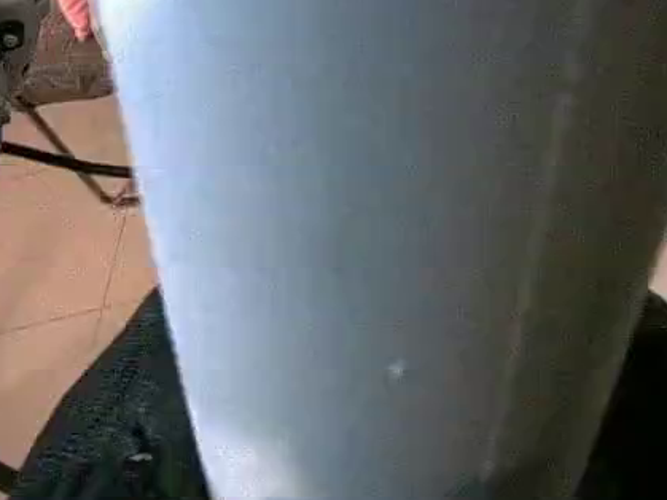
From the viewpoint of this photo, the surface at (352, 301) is 2.0 inches away.
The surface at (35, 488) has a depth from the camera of 2.5 inches.
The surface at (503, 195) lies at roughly 1.8 inches from the camera.
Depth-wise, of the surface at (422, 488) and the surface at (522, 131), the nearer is the surface at (522, 131).
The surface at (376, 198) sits 1.8 inches from the camera.
